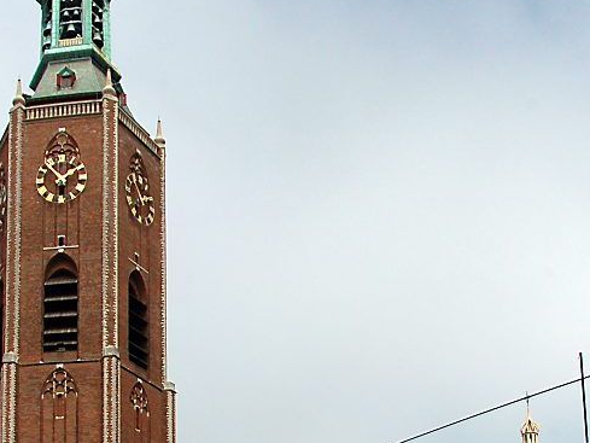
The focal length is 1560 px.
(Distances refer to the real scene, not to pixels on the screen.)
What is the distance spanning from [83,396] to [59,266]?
635 centimetres

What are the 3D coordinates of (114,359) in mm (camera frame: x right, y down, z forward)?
(-8150, 6196, 70487)

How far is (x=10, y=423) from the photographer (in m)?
70.3

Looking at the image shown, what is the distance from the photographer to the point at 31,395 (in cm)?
7081

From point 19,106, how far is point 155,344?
13122 millimetres

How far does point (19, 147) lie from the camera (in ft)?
245

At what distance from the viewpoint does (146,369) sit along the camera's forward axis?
2922 inches

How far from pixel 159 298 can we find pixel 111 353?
6.18 metres

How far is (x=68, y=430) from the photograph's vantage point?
230 ft

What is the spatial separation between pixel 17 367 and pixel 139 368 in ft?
18.9

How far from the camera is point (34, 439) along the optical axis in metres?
70.1

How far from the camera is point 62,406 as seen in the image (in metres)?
70.5

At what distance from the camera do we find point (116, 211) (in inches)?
2889

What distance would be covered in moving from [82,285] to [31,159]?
7.00m

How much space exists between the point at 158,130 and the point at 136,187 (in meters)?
4.74

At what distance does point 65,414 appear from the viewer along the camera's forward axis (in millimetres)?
70338

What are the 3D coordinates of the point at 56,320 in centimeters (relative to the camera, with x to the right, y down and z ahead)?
(-1098, 455, 7199)

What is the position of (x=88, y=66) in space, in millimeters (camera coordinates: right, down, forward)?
(-10339, -7741, 78516)
